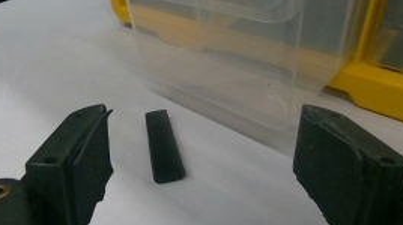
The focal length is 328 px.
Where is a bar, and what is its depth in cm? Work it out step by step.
Position in the image: (164, 144)
Opposite edges: (149, 148), (176, 144)
Apparent span = √((176 − 149)² + (148 − 144)²) = 27 px
Real span ≈ 1.6 cm
Distance = focal length × real span / apparent span = 328 × 1.6 / 27 = 19.4 cm
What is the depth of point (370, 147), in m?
0.07
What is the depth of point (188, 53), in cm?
19.2
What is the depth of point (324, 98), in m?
0.23
